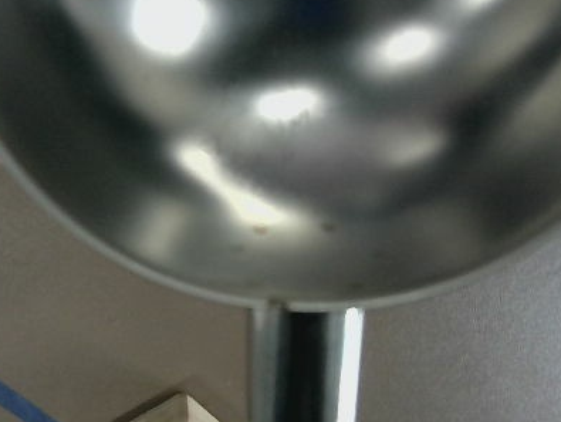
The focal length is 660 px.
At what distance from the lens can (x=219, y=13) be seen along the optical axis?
0.342ft

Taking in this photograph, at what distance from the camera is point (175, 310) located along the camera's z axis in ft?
0.832

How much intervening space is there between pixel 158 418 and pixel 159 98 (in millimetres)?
206

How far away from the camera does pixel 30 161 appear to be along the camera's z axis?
0.092m

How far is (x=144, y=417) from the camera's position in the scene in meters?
0.279

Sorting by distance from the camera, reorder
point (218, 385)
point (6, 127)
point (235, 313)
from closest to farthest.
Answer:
1. point (6, 127)
2. point (235, 313)
3. point (218, 385)

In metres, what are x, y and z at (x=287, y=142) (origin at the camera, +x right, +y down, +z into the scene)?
(0.001, -0.011, 0.104)

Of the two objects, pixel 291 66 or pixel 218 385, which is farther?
pixel 218 385

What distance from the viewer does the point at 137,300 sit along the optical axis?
0.247 meters

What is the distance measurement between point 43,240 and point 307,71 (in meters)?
0.149

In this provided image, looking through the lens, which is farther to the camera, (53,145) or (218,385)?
(218,385)

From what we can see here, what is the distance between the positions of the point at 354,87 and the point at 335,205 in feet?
0.066

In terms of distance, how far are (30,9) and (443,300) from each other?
0.223m

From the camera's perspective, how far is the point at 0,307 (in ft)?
0.774

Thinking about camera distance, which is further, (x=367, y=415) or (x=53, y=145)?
(x=367, y=415)

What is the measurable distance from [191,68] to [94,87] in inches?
0.61

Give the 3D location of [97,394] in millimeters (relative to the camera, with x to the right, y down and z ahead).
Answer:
(-76, 76, 271)

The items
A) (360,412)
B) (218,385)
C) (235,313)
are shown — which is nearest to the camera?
(235,313)

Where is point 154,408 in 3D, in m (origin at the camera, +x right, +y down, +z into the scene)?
(-0.054, 0.084, 0.280)

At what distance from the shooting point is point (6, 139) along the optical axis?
0.298ft

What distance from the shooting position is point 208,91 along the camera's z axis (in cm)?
10.4

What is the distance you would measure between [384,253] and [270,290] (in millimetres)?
18

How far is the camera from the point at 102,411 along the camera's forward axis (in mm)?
278
